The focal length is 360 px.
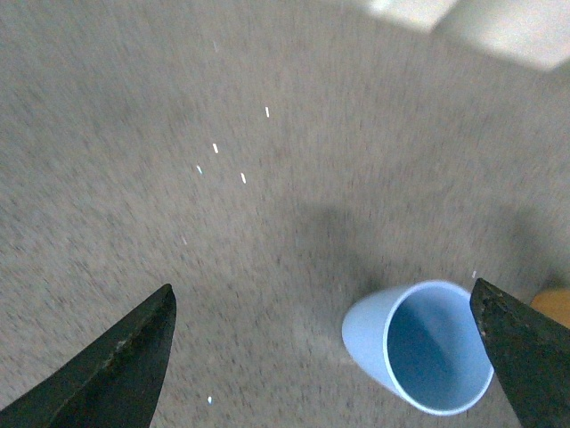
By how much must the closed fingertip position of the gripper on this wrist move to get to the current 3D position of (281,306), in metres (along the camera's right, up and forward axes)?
(-0.011, -0.052, 0.197)

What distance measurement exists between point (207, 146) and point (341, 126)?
13.6 centimetres

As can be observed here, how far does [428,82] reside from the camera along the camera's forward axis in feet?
1.318

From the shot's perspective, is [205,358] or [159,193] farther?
[159,193]

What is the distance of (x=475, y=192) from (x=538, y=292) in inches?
4.77

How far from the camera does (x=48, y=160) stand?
28.1cm

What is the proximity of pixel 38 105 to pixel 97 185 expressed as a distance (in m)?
0.083

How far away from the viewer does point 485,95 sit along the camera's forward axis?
1.375 feet

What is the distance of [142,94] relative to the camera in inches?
12.37

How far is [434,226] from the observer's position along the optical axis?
13.99 inches

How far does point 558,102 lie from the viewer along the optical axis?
446 mm

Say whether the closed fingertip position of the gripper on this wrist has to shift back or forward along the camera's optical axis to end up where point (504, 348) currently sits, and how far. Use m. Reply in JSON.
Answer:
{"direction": "back", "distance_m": 0.017}

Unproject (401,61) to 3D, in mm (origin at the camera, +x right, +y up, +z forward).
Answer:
(132, 177, 399)

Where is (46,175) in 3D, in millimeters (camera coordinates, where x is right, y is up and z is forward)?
(-188, 35, 278)

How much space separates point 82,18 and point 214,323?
0.295m

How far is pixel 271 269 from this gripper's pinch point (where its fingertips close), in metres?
0.204

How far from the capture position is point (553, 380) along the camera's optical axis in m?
0.072

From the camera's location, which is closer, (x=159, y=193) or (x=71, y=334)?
(x=71, y=334)

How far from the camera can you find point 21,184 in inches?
10.70

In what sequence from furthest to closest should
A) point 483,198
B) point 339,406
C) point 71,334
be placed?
point 483,198 → point 339,406 → point 71,334

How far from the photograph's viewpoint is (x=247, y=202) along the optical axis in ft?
1.027

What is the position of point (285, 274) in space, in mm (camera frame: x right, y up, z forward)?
(1, -47, 306)

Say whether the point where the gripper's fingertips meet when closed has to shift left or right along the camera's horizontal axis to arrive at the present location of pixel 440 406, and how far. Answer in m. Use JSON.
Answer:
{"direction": "right", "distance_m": 0.079}

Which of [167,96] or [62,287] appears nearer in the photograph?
[62,287]

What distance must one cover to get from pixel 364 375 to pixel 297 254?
118 mm

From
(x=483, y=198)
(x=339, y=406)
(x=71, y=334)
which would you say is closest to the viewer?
(x=71, y=334)

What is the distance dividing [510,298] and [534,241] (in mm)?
361
